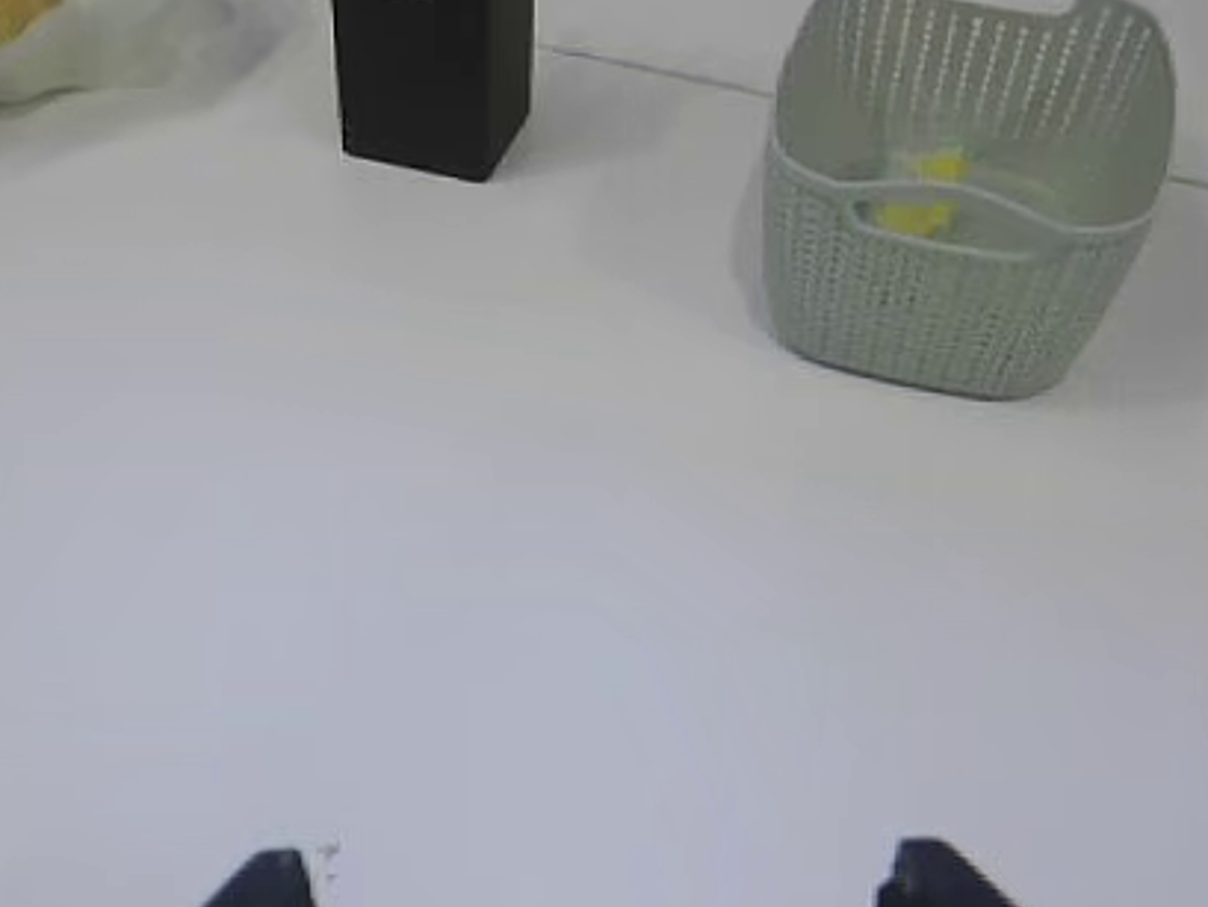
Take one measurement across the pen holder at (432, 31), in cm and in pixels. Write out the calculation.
Physical size ~ 9.1 cm
Edges: (338, 54), (530, 54)
Apparent size = 530 - 338 = 192 px
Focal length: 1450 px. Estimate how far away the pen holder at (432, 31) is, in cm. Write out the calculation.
Distance = focal length * physical size / apparent size = 1450 * 9.1 / 192 = 68.7 cm
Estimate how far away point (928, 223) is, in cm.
55.9
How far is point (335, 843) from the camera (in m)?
0.438
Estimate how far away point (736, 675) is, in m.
0.490
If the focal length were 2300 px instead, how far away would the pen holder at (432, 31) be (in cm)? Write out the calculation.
Distance = focal length * physical size / apparent size = 2300 * 9.1 / 192 = 109.0 cm
